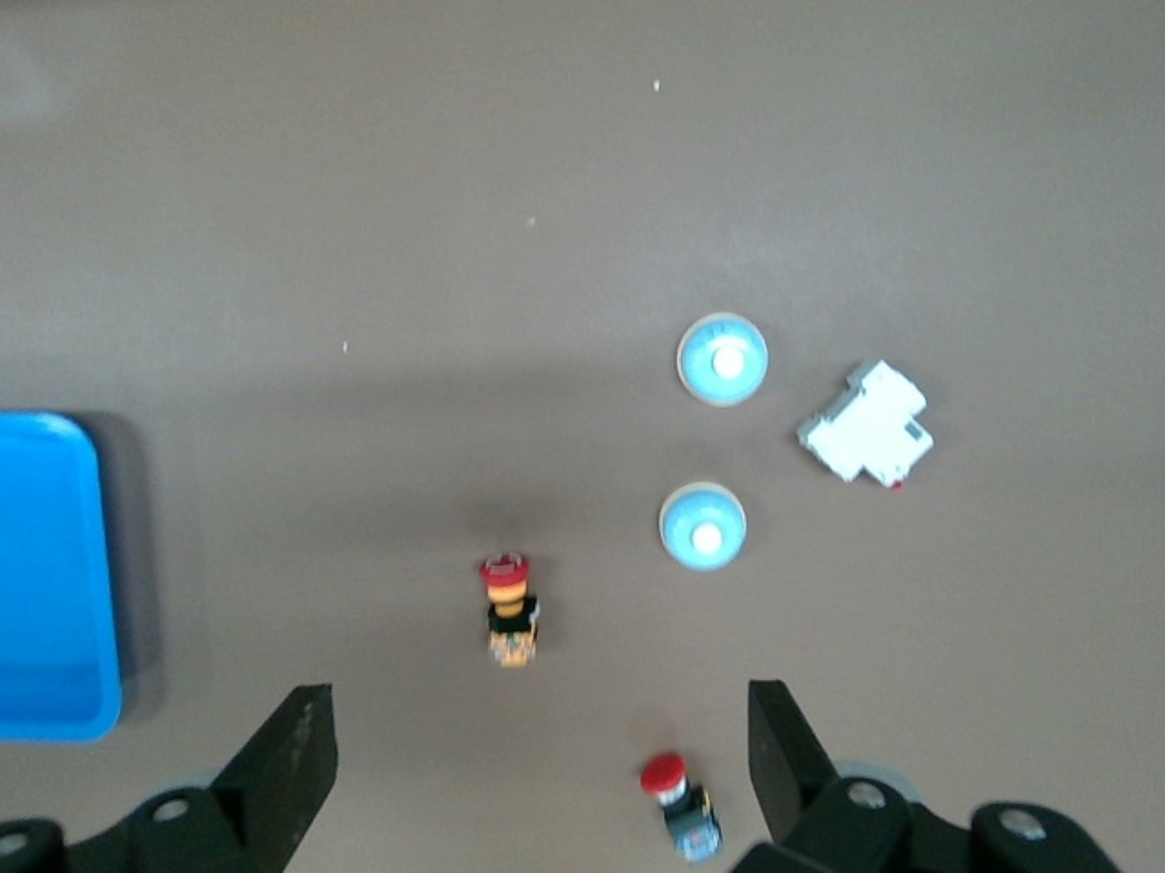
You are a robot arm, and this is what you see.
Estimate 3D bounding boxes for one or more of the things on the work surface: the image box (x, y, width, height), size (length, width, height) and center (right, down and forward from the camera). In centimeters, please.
- blue round container: [677, 313, 91, 94], [6.0, 5.8, 4.0], [9.8, -5.4, 49.4] cm
- blue round container: [659, 482, 87, 89], [6.1, 5.9, 3.1], [8.8, 6.7, 51.7] cm
- toy figure: [479, 553, 60, 114], [8.2, 3.6, 3.0], [-5.4, 13.2, 53.6] cm
- toy figure: [641, 753, 82, 111], [8.0, 3.8, 3.1], [8.0, 29.0, 55.1] cm

